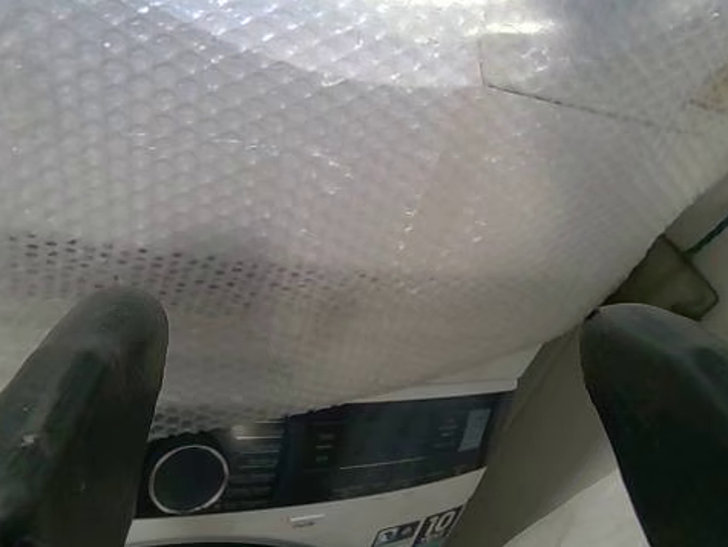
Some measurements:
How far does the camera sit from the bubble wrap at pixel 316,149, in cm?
25.8
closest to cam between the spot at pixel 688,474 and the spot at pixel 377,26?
spot at pixel 688,474
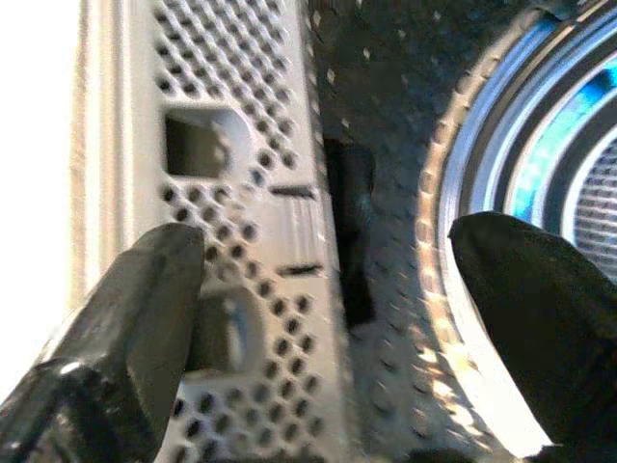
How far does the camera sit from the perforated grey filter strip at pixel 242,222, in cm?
12.1
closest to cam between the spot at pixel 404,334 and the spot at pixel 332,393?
spot at pixel 332,393
